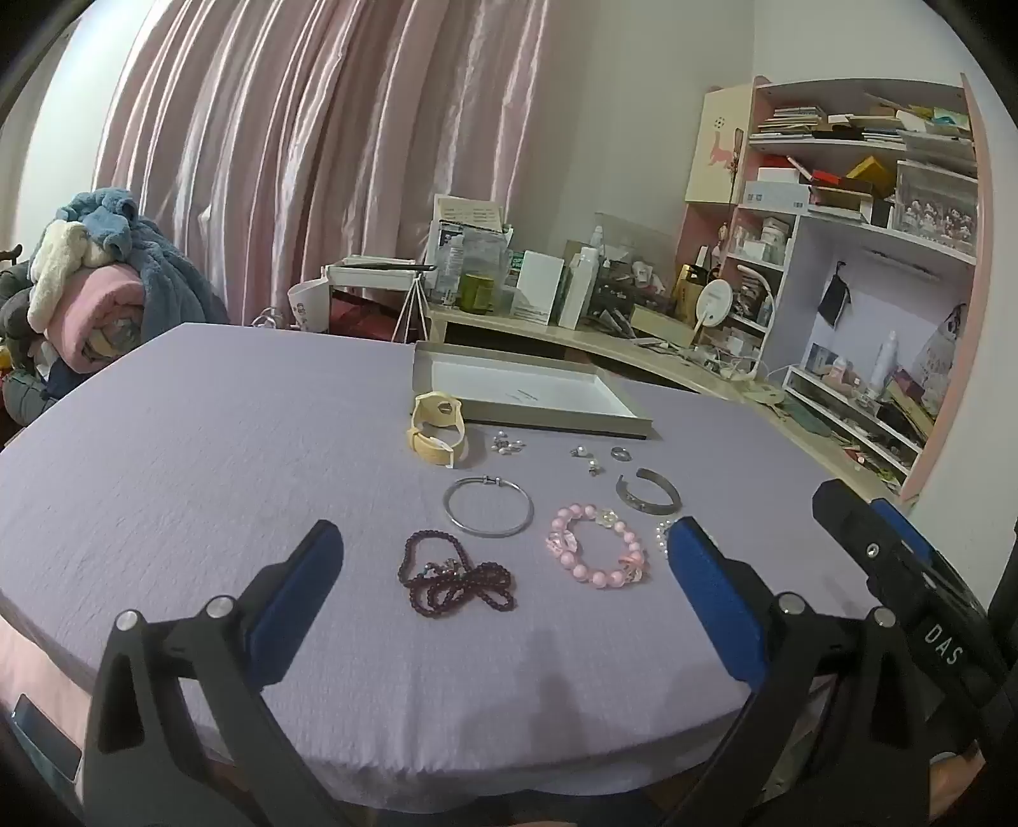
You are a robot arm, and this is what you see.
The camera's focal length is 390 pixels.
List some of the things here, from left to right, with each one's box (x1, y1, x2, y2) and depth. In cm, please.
white mug: [288, 277, 331, 333]; 72.6 cm
white rectangular tray: [323, 264, 417, 292]; 77.2 cm
dark red bead necklace: [398, 530, 517, 618]; 21.9 cm
yellow wristwatch: [407, 391, 465, 468]; 38.7 cm
white rectangular tray: [412, 343, 652, 438]; 52.9 cm
pink bead bracelet: [546, 503, 646, 589]; 27.6 cm

